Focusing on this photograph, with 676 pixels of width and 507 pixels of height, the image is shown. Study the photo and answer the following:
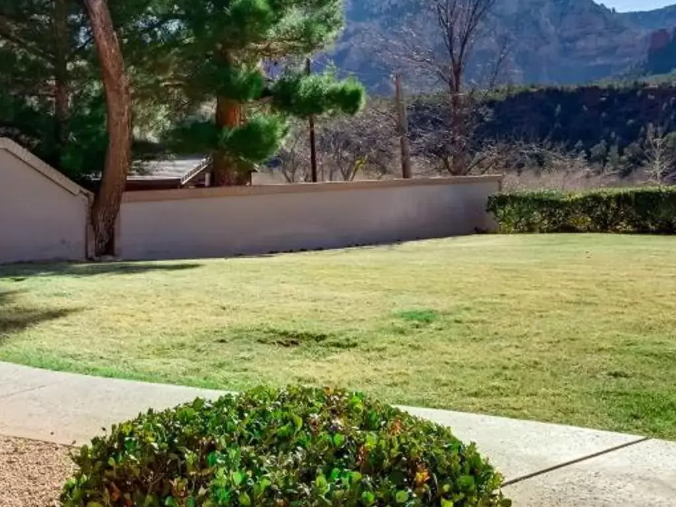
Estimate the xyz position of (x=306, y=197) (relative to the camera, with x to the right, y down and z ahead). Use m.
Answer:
(-0.62, -0.99, 17.90)

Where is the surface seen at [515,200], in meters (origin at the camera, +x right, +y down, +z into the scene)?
(3.53, -1.03, 20.49)

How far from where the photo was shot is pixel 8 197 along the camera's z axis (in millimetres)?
14107

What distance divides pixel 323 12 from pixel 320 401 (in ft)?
49.6

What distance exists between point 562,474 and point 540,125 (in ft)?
113

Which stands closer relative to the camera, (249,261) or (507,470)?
(507,470)

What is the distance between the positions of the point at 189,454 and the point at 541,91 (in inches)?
1462

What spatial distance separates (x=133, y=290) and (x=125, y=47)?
21.4 feet

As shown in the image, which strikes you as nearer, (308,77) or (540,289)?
(540,289)

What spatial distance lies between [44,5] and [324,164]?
16.7 metres

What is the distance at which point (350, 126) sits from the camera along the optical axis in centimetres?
3218

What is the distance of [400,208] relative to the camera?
64.1ft

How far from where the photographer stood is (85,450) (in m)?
2.44

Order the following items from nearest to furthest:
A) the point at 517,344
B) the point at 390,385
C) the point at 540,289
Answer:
the point at 390,385 < the point at 517,344 < the point at 540,289

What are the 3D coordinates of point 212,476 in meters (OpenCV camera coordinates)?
(-0.29, 0.51, 2.21)

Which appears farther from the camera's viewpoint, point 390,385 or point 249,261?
point 249,261

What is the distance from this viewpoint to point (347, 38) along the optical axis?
47.4m

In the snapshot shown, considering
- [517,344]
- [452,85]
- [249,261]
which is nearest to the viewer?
[517,344]

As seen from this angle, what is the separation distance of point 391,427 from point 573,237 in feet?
53.5

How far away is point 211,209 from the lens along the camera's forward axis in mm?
16467

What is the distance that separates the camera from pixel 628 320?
8.34 meters

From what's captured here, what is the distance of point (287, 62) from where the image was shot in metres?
18.1

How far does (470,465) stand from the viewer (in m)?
2.24
